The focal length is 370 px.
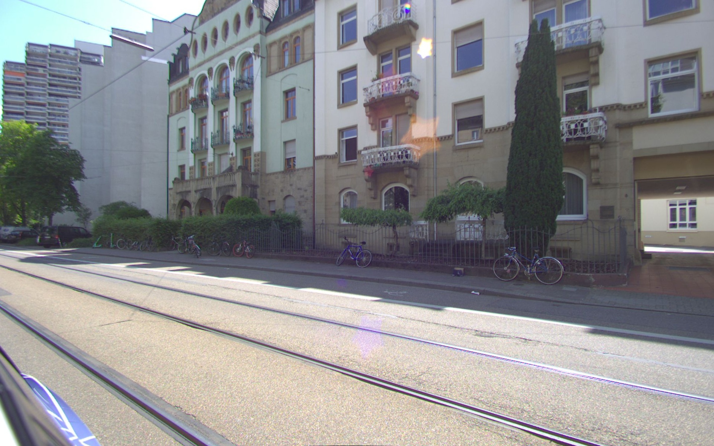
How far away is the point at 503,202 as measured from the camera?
38.8ft

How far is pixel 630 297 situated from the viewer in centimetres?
808

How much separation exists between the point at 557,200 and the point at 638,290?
2.88 meters

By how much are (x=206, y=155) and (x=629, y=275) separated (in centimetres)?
2975

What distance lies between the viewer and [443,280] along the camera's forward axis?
10240 millimetres

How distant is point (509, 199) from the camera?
11019mm

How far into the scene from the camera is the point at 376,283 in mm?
10706

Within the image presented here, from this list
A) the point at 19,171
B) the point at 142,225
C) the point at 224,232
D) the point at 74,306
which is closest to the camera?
the point at 74,306

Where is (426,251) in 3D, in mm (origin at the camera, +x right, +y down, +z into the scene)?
(3040, 1156, 15060)

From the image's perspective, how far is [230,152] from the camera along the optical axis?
2862 cm

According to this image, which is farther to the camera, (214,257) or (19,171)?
(19,171)

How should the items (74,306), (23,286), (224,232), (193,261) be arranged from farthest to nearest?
1. (224,232)
2. (193,261)
3. (23,286)
4. (74,306)

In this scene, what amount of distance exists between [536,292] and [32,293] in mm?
11692

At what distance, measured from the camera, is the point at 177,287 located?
9426 mm

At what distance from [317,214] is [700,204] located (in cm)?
2998

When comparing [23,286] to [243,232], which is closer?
[23,286]

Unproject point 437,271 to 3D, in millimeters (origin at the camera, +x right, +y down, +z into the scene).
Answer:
(2709, 1529, 11748)

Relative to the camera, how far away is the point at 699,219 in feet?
95.4

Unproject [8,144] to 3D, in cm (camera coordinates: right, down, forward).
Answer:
(-4400, -967, 4760)

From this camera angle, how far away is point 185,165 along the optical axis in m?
34.0

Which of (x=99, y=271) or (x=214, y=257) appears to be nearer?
(x=99, y=271)

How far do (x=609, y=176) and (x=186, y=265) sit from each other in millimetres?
17132

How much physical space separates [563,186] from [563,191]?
0.46 ft
